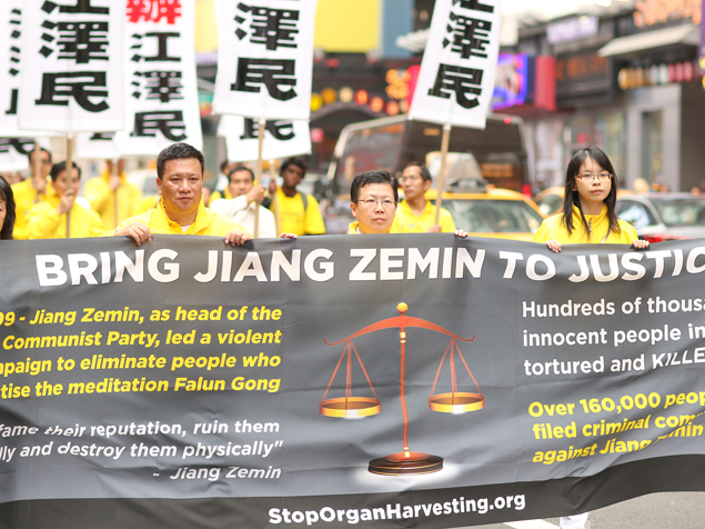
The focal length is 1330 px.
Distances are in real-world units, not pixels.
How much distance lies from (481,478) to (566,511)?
1.46 feet

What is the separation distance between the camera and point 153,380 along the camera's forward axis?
5639 mm

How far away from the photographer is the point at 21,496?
5.46 m

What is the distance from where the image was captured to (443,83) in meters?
8.27

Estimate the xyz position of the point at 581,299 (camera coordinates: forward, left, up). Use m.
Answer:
(6.13, -1.06, -0.16)

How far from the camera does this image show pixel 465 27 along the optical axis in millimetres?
8210

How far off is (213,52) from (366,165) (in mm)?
33488

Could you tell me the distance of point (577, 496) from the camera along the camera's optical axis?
19.5ft

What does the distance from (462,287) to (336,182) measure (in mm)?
21246

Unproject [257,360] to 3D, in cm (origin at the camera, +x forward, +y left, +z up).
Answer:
(578, 41, -42)

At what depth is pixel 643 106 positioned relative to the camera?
3236 cm

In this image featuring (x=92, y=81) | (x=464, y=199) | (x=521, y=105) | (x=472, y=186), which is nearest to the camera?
(x=92, y=81)

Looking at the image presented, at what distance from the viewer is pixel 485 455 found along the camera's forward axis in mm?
5848

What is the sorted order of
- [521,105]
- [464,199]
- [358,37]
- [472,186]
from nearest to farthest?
[464,199]
[472,186]
[521,105]
[358,37]

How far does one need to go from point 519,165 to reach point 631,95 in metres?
7.72

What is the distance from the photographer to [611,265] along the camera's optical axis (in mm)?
6184

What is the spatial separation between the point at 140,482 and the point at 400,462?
3.65 feet

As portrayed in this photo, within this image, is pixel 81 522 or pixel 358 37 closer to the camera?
pixel 81 522

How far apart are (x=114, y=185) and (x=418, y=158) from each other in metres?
12.3

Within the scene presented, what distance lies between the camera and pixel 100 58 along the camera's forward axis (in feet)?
29.8

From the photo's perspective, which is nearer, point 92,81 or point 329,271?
point 329,271

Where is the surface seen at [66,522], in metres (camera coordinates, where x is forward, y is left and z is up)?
(5.47, 1.17, -1.06)

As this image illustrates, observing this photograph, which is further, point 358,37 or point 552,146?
point 358,37
